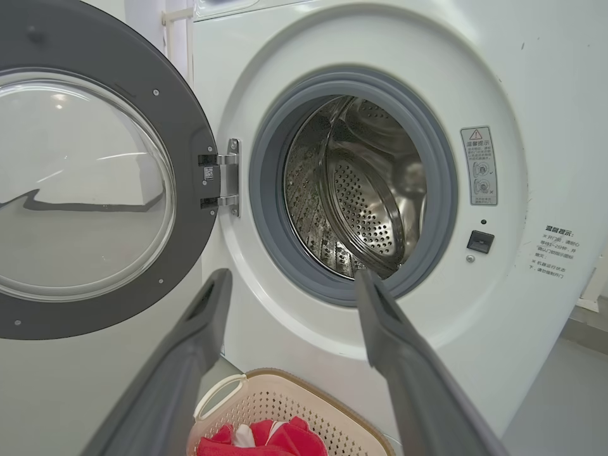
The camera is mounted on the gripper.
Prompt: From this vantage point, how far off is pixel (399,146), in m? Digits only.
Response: 0.694

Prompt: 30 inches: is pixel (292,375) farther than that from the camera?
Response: No.

